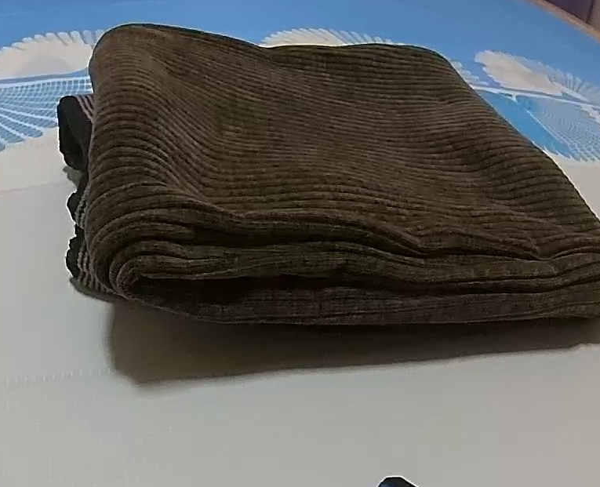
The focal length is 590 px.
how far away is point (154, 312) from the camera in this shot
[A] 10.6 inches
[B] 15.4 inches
A
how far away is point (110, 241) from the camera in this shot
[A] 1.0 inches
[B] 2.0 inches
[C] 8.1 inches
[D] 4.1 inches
C
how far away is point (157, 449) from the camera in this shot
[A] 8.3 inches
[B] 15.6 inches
A
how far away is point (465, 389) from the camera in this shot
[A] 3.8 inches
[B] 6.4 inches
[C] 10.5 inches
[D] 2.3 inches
C
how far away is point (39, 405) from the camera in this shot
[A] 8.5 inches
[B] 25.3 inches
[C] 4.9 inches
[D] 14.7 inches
A
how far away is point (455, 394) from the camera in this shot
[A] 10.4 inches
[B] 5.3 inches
A
